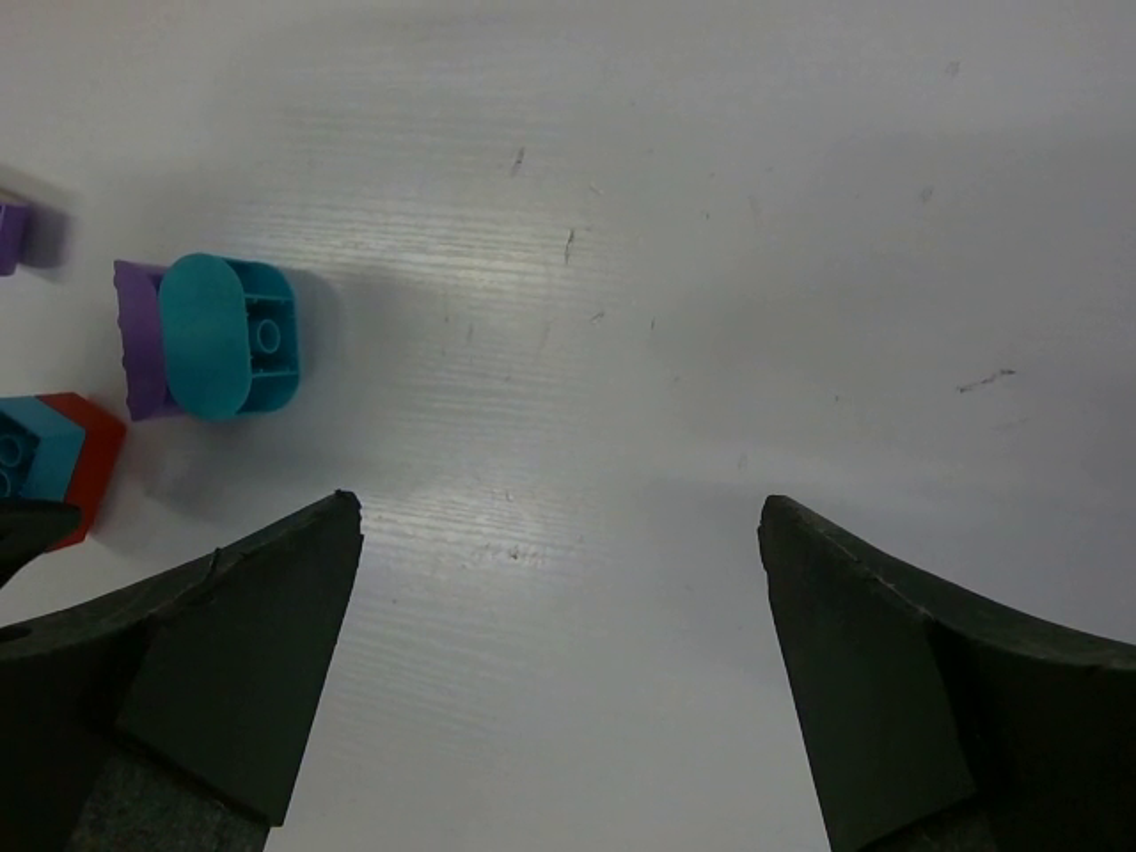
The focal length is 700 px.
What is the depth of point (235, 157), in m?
0.28
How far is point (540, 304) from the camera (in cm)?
26.3
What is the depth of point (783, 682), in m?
0.26
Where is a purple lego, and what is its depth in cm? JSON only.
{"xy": [135, 279], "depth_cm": 26.6}
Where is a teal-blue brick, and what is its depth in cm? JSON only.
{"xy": [41, 442], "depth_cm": 27.5}
